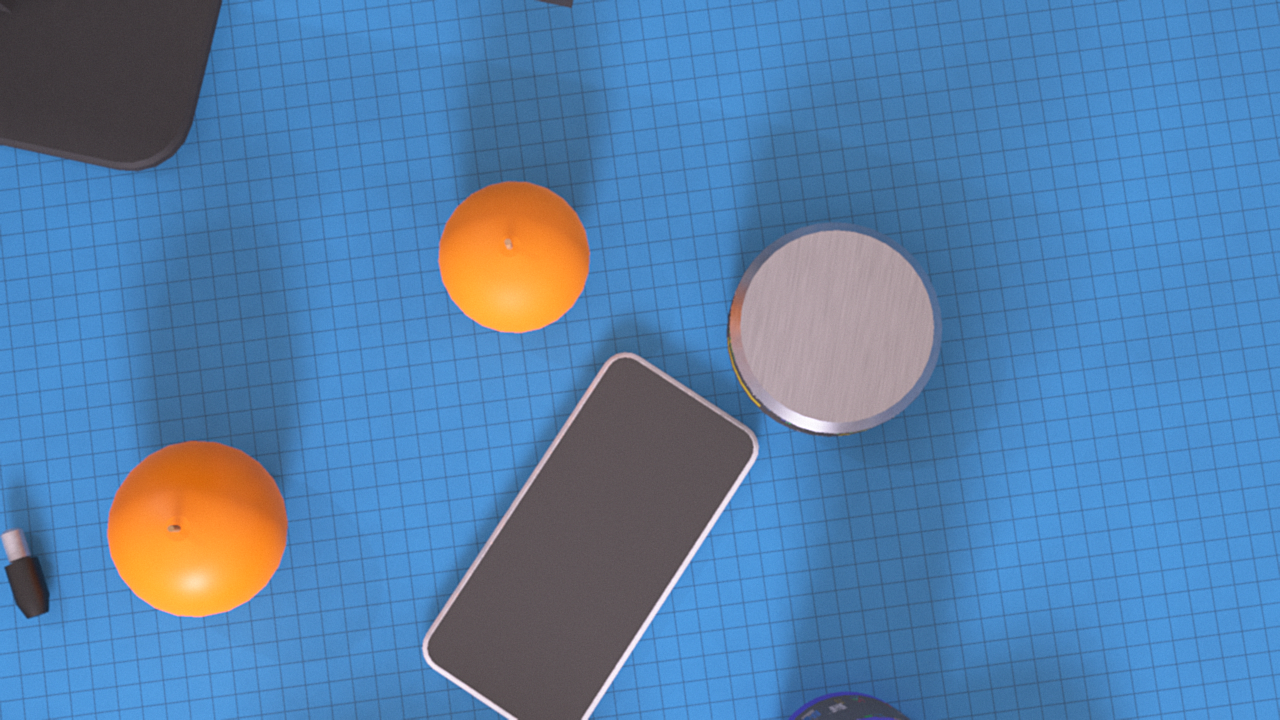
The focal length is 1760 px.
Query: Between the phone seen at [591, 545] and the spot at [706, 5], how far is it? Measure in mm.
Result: 233 mm
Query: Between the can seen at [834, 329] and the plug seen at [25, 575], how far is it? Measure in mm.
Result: 341 mm
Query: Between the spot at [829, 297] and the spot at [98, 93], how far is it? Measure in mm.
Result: 315 mm
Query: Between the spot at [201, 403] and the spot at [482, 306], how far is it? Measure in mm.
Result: 133 mm
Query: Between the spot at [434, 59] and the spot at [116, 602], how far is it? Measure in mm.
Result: 262 mm
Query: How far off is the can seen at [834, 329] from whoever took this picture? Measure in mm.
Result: 702 mm
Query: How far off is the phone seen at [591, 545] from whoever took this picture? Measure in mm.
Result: 720 mm
